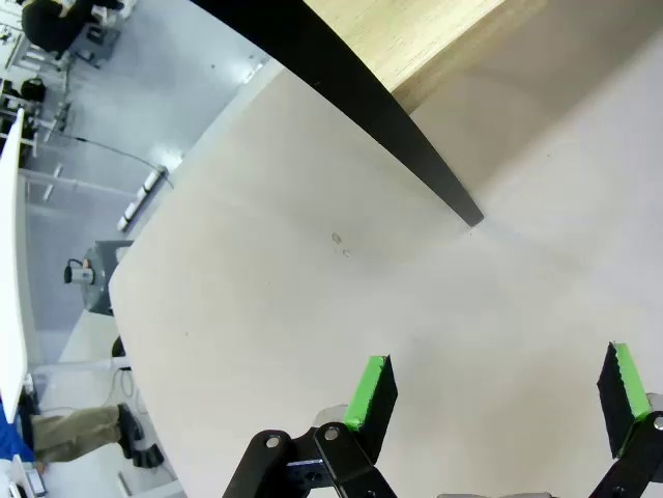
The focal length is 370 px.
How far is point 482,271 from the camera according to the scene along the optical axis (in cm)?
21.8

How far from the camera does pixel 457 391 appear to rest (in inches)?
8.47

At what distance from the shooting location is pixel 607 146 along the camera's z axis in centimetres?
19.5

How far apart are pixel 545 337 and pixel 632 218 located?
0.098m

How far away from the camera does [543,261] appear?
0.205 meters

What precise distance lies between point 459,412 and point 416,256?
0.102m

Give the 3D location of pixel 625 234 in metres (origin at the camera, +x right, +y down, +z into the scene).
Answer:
(0.181, -0.021, 0.187)

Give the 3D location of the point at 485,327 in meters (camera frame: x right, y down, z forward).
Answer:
(0.089, 0.036, 0.214)

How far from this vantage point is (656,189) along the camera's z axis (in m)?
0.180

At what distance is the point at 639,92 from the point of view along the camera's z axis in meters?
0.185

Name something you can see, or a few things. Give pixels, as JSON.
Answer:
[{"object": "shelf leg", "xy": [363, 104]}]

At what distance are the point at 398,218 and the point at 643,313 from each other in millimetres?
175

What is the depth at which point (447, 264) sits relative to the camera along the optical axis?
226 millimetres

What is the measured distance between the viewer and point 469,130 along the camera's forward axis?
0.227 metres

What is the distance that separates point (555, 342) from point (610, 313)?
1.62 inches
